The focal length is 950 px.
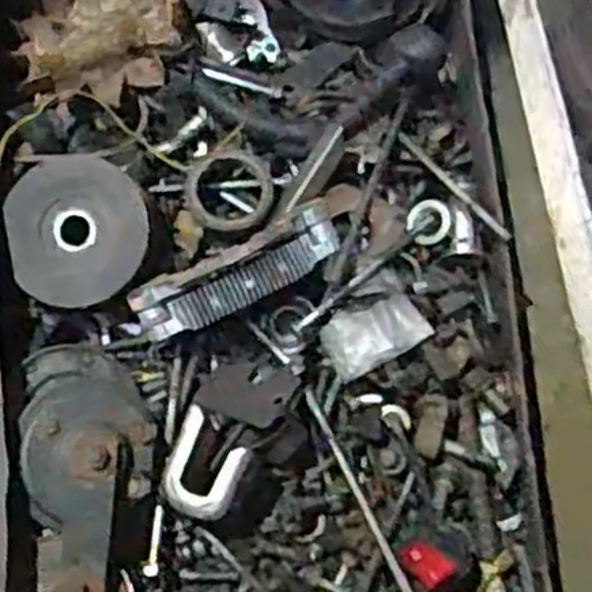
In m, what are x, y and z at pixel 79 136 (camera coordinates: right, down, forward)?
(-0.126, -0.093, 0.536)

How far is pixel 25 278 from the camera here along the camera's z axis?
1.647 ft

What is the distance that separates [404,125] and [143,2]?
176mm

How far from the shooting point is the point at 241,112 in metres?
0.557

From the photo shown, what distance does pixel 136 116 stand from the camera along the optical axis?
549mm

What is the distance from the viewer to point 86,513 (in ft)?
1.476

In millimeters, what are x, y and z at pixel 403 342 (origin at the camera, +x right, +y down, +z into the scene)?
(55, 23, 500)

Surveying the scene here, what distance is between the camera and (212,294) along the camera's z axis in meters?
0.482

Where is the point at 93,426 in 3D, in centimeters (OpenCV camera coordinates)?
(-9.8, 6.2, 45.8)

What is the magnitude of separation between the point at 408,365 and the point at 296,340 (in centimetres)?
6.2

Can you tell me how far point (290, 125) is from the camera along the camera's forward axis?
0.559 meters

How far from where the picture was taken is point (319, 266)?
1.661 ft

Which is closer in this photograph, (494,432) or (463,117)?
(494,432)

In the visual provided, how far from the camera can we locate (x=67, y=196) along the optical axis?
1.632ft

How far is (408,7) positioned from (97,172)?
0.232 m

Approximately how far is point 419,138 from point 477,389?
15.9cm

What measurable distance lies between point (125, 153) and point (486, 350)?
23.2 cm

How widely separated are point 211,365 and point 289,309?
0.052m

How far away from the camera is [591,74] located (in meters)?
0.459
